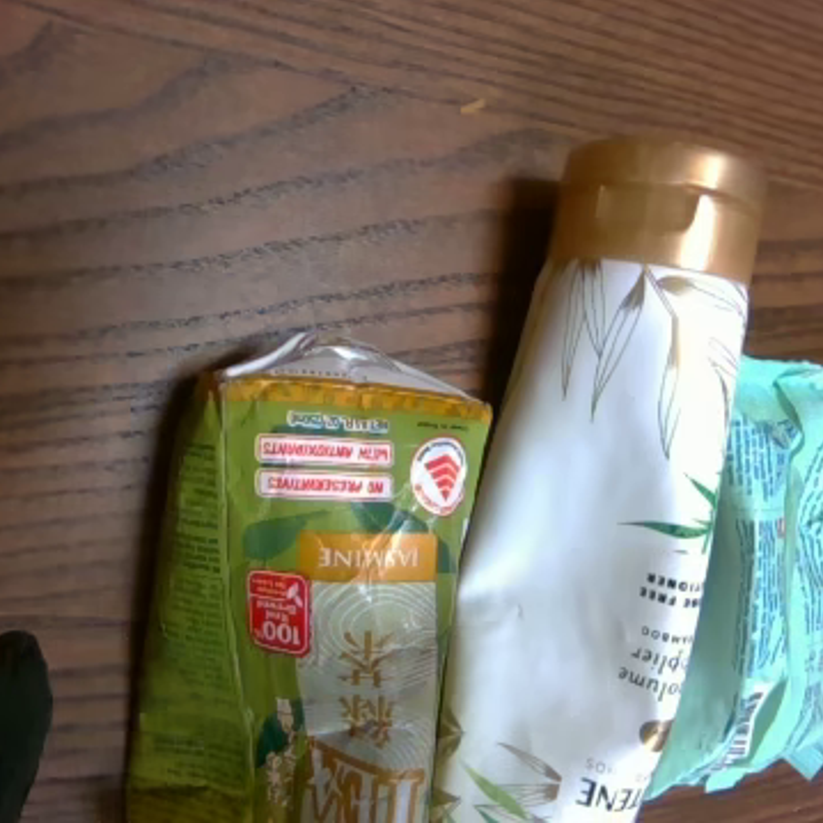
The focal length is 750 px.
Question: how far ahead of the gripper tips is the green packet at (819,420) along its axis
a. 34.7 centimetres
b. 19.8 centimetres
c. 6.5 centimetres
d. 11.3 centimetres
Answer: d

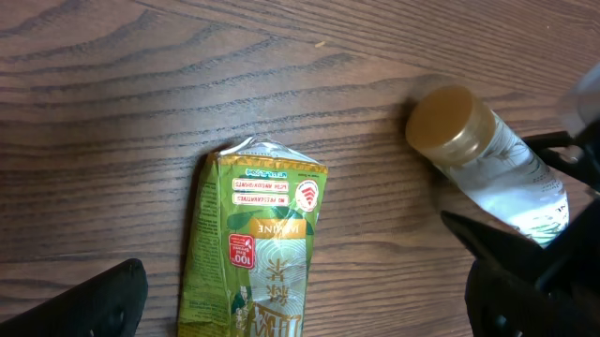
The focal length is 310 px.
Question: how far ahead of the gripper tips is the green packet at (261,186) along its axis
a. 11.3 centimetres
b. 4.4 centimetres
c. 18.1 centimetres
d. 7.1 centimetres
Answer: b

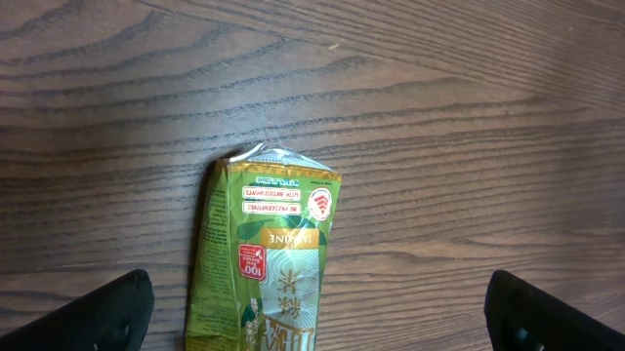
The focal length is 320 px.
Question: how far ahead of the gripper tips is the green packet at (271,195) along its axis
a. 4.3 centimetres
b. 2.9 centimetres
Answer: a

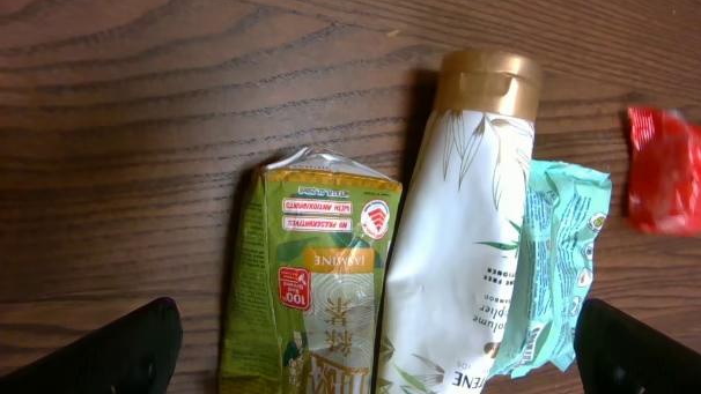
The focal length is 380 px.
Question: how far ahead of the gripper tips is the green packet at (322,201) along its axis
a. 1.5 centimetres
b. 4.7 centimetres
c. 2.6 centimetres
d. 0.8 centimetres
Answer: b

